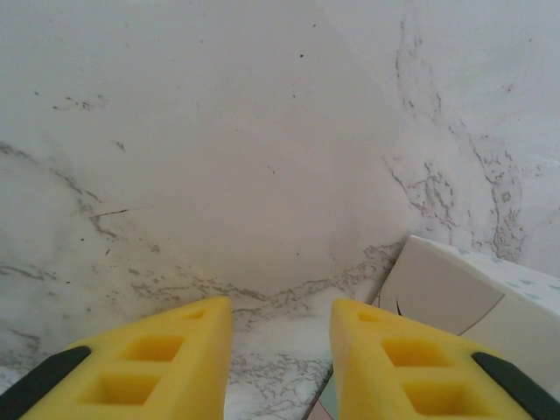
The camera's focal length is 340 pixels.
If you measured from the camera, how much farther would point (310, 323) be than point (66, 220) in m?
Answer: 0.040 m
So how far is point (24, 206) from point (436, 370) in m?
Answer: 0.080 m
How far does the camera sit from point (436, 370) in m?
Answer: 0.058 m
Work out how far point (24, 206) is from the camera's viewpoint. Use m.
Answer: 0.063 m
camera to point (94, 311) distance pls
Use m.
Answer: 0.077 m
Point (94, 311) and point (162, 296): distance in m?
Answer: 0.015 m
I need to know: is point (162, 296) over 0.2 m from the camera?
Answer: No
